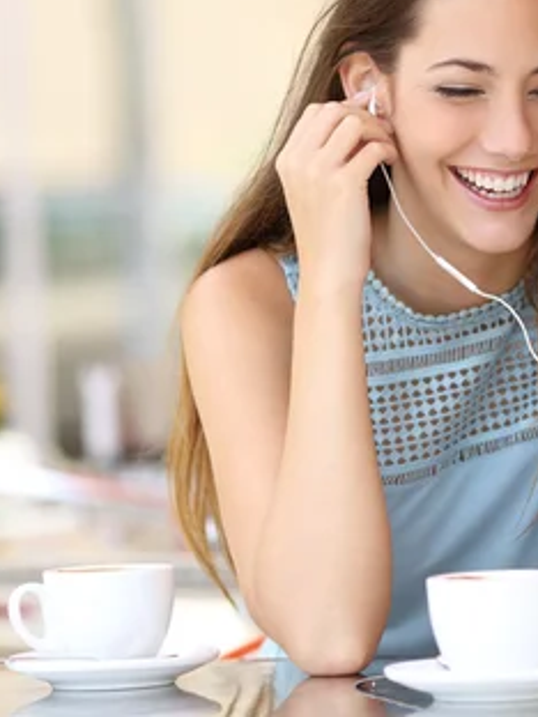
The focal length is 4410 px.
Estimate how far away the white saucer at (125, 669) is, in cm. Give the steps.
Edge pixels: (7, 667), (216, 658)
Real span ≈ 13.9 cm
Apparent span = sqrt((216 - 7)^2 + (667 - 658)^2) = 209 px
Depth = focal length * real span / apparent span = 4410 * 13.9 / 209 = 293.3 cm
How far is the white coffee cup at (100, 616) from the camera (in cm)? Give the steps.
Edge pixels: (7, 610), (172, 610)
Real span ≈ 11.1 cm
Apparent span = 172 - 7 = 165 px
Depth = focal length * real span / apparent span = 4410 * 11.1 / 165 = 296.7 cm
